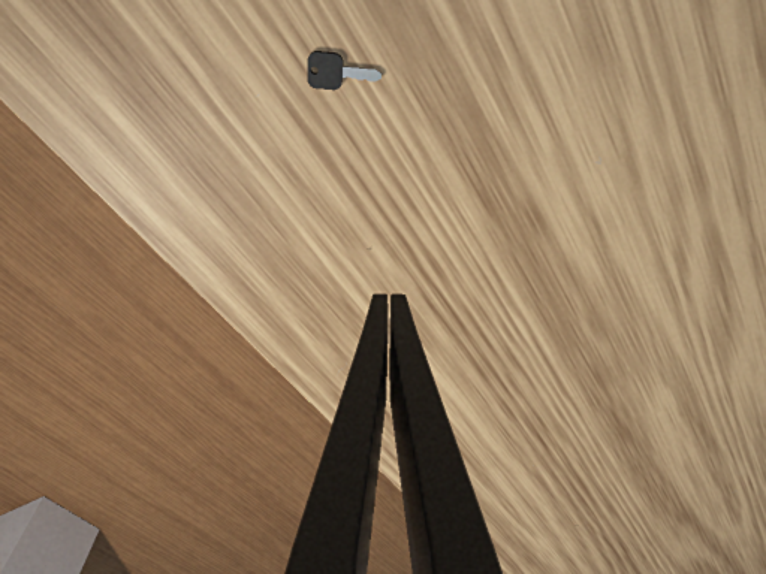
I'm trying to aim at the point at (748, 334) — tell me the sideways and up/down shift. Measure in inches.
Right by 10.4 inches and down by 5.0 inches
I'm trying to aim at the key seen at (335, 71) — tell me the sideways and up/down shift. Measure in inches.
Left by 1.1 inches and up by 2.1 inches
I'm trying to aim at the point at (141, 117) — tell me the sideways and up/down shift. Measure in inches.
Left by 5.4 inches and up by 1.1 inches
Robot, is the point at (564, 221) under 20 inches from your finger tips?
Yep
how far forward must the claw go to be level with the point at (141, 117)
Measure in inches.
~7.3 inches
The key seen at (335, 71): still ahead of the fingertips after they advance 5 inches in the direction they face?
Yep
